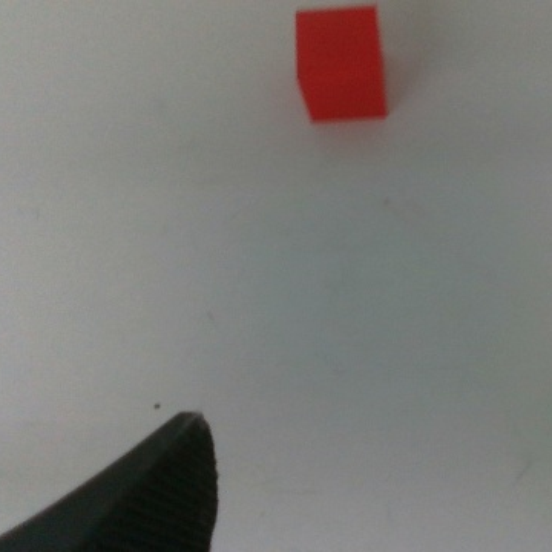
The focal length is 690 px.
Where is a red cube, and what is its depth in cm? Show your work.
Position in the image: (338, 40)
Edges: (298, 67), (382, 61)
Size in pixels = √((382 - 298)² + (67 - 61)²) = 84 px
Actual size ≈ 5.0 cm
Distance from the camera = focal length · actual size / size in pixels = 690 · 5.0 / 84 = 41.1 cm
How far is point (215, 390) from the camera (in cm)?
40.7
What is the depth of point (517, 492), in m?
0.38
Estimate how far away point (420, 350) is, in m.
0.41
